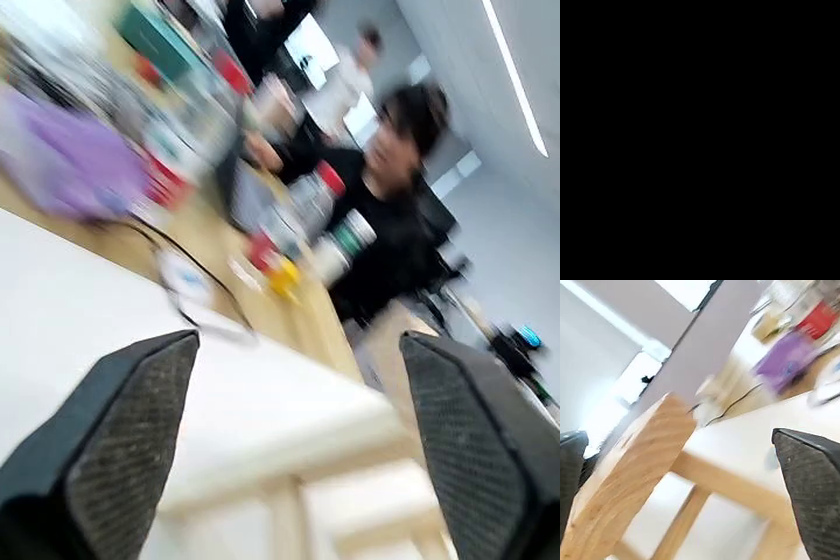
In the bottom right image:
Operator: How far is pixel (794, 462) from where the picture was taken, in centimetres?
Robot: ~9 centimetres.
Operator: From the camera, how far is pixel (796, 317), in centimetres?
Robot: ~54 centimetres.
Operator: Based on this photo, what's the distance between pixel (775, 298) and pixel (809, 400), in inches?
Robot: ~8 inches.
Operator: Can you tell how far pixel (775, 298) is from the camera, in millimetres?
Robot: ~536 millimetres.
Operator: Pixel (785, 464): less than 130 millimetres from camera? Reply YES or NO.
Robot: YES.
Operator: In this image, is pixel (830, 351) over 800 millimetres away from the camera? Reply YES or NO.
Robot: NO.
